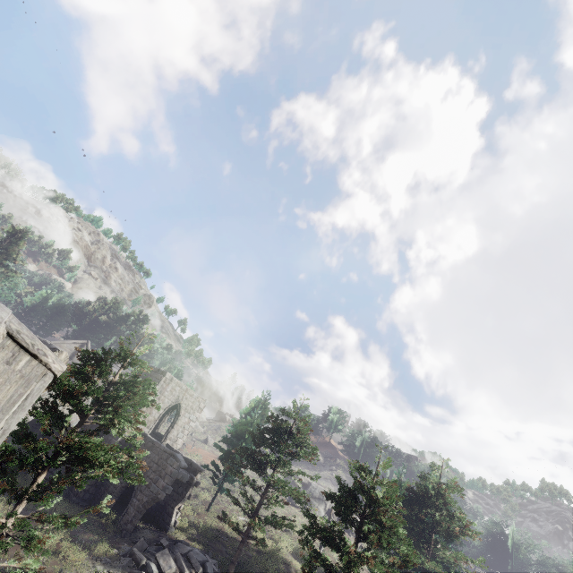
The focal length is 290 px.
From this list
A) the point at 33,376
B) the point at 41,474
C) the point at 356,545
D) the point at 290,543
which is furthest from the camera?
the point at 290,543

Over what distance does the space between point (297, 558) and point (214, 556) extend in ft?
35.4

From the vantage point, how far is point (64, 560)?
45.8 ft

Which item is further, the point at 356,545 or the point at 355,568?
the point at 356,545

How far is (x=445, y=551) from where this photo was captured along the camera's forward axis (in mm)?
17750

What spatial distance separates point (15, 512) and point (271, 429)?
1423 centimetres

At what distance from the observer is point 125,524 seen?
17797mm

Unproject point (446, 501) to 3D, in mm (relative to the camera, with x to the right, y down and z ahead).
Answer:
(10703, 14421, 19188)

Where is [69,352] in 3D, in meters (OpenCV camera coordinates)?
(-30.19, 9.15, 39.84)

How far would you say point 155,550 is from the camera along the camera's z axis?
16.4 metres

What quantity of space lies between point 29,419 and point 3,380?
1638 cm

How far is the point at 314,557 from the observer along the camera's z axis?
12.8m

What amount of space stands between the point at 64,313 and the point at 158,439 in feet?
144

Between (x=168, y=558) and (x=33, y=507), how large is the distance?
857 cm

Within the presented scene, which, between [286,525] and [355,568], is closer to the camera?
[355,568]

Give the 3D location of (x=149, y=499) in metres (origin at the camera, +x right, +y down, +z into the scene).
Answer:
(-8.72, 13.50, 18.19)

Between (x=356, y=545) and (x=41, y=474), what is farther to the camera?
(x=356, y=545)

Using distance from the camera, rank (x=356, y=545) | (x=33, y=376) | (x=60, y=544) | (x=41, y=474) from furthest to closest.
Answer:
(x=60, y=544) > (x=356, y=545) > (x=41, y=474) > (x=33, y=376)

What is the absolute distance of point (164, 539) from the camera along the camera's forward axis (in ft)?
56.1

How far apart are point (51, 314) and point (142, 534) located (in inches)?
1929

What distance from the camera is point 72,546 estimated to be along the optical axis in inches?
593

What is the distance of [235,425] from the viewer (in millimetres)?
27688

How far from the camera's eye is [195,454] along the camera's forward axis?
46344 mm
